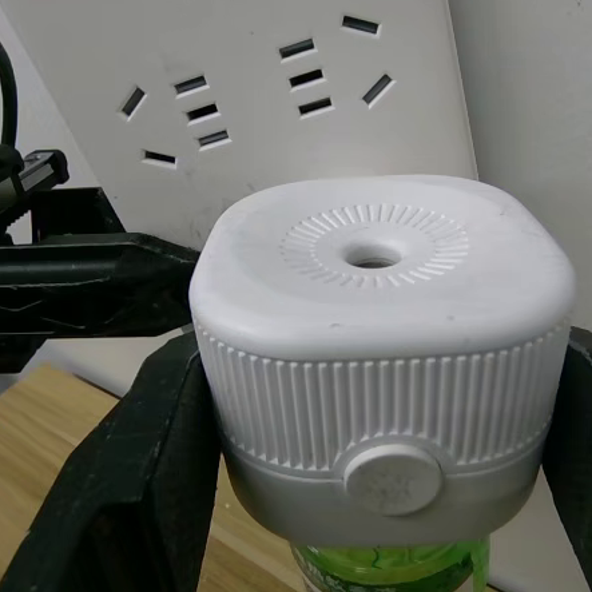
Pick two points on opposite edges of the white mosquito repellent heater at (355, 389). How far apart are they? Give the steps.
Real size ≈ 5.0 cm
Endpoints: (210, 389), (557, 389)
Apparent size = 557 - 210 = 347 px
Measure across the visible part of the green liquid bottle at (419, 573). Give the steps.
Real size ≈ 3.6 cm
Endpoints: (303, 577), (486, 571)
Apparent size = √((486 - 303)² + (577 - 571)²) = 183 px
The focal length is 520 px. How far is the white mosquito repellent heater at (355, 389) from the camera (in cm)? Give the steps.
Depth = focal length · real size / apparent size = 520 · 5.0 / 347 = 7.5 cm
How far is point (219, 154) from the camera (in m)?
0.118
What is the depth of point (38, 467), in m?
0.437
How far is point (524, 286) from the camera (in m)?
0.069
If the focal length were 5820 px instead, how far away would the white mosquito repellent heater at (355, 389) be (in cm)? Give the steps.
Depth = focal length · real size / apparent size = 5820 · 5.0 / 347 = 83.9 cm
